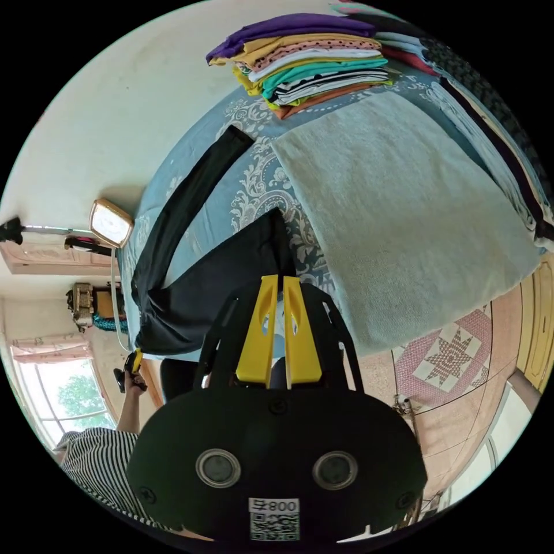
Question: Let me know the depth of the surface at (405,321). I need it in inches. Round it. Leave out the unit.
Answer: 5

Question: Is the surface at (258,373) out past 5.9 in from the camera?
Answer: no

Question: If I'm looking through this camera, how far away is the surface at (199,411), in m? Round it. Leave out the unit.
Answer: 0.04

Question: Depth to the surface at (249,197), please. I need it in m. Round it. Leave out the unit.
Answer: 0.25

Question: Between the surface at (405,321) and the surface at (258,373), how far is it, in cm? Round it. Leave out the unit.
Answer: 14

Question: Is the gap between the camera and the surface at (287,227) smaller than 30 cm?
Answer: yes

